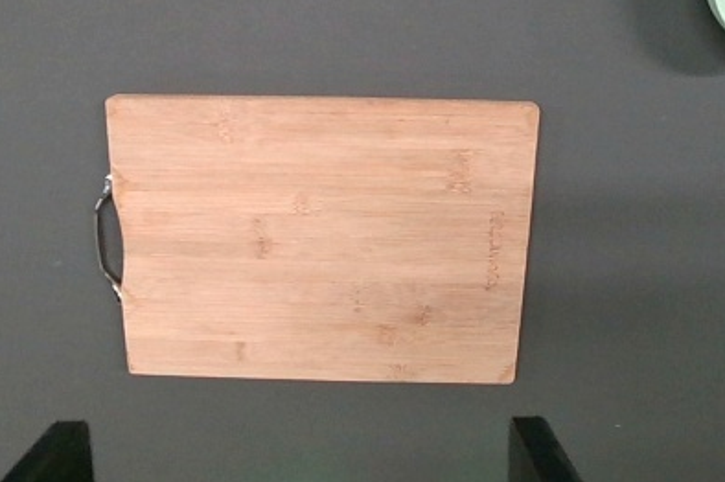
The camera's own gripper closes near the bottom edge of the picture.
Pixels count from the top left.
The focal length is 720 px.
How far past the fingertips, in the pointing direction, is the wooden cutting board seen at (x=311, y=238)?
40.7 cm
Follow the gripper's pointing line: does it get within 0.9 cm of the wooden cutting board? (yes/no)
no
